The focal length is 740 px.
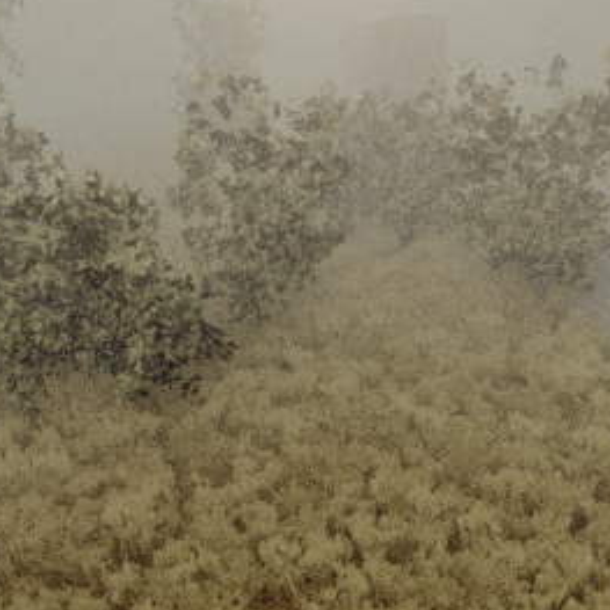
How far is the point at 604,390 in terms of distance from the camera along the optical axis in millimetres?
9985

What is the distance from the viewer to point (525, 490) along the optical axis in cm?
784

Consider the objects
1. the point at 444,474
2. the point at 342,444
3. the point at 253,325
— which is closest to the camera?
the point at 444,474

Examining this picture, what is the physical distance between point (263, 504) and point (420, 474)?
1.88 m

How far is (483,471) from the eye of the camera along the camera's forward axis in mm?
9023

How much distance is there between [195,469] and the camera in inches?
364

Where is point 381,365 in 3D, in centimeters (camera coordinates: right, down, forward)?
(125, 103, 1180)

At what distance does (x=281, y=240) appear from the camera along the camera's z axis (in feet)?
42.6

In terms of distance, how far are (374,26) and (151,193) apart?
56.3 ft

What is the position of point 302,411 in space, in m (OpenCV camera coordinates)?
(-0.01, 1.55, 10.31)

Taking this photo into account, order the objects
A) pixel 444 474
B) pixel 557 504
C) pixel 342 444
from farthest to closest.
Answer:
pixel 342 444, pixel 444 474, pixel 557 504

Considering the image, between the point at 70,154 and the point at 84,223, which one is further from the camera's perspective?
the point at 70,154

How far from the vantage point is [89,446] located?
938 cm

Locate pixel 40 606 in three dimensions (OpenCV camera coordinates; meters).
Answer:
(-2.52, 2.92, 6.89)

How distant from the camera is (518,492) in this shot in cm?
793

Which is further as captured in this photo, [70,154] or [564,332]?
[70,154]

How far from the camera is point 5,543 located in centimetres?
838

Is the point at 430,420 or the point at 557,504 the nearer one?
the point at 557,504

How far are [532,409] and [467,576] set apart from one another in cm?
357

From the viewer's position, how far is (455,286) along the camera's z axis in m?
15.0

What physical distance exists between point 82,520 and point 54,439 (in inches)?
94.4
